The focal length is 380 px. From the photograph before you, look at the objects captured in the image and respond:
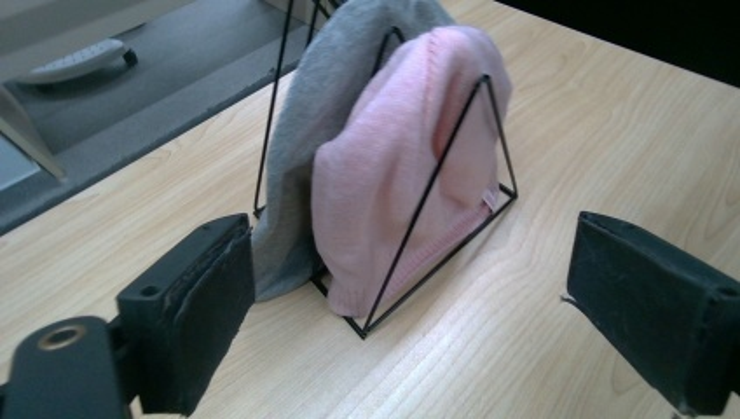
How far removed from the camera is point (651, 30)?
1.137 metres

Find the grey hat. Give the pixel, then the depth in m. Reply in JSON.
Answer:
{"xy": [323, 105], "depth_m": 0.199}

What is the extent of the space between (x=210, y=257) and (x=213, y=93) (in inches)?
60.63

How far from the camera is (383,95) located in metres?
0.173

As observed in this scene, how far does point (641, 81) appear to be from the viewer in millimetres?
439

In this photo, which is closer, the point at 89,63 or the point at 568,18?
the point at 568,18

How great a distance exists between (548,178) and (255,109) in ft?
1.095

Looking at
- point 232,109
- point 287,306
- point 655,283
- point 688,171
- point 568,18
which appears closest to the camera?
point 655,283

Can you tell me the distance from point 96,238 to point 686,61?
1.502 meters

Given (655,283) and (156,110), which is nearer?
(655,283)

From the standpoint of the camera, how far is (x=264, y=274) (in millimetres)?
283

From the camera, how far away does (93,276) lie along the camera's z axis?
0.332 meters

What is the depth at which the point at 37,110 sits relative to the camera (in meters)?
1.437

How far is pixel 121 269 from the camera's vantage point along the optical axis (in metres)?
0.334

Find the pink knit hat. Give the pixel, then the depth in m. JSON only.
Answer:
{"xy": [411, 157], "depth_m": 0.178}

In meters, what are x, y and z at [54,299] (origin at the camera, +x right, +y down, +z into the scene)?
(-0.269, 0.076, 0.320)

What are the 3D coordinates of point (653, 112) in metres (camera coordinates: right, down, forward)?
(0.307, -0.105, 0.407)

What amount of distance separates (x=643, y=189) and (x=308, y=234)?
0.310 metres

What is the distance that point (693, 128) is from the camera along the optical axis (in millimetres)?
390
